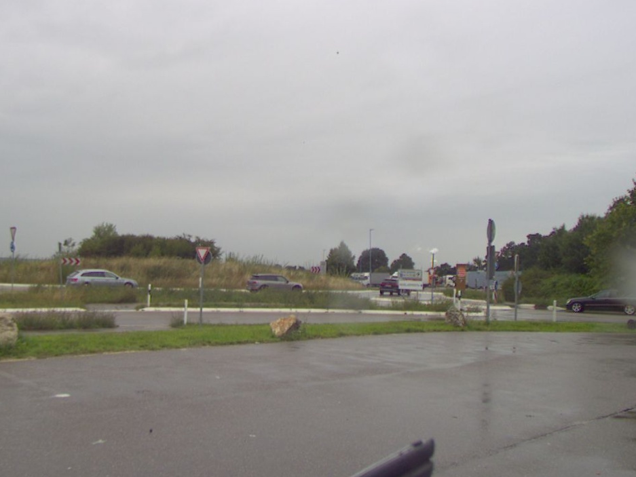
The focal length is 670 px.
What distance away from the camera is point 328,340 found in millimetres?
13338

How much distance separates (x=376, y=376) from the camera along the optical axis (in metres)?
9.29

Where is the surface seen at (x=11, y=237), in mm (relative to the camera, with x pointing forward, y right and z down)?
(35260, -16915, -113)

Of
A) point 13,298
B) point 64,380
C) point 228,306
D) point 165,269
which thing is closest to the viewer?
point 64,380

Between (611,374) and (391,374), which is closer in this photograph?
(391,374)

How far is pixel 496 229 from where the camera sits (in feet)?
63.3

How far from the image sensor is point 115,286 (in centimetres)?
3854

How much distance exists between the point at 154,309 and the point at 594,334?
2108 centimetres

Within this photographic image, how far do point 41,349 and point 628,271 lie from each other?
21829 mm

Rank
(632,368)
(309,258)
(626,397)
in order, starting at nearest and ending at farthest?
(626,397), (632,368), (309,258)

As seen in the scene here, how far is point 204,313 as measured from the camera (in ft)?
104

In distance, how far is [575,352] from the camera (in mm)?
13253

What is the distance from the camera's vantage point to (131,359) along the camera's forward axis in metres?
9.61

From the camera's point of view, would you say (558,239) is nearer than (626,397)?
No

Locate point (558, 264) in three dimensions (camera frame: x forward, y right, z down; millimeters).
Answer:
(66043, 21650, 2360)

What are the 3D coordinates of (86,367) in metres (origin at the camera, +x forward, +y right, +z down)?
(8.64, -3.11, 1.67)

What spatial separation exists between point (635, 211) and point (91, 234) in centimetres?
5704

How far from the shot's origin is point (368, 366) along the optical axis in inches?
401

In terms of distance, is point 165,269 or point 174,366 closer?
point 174,366

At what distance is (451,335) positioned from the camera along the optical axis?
15.2 metres

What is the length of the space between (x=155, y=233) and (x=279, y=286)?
3003cm

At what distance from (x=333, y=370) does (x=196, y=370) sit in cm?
195

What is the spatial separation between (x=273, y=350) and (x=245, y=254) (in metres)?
61.8
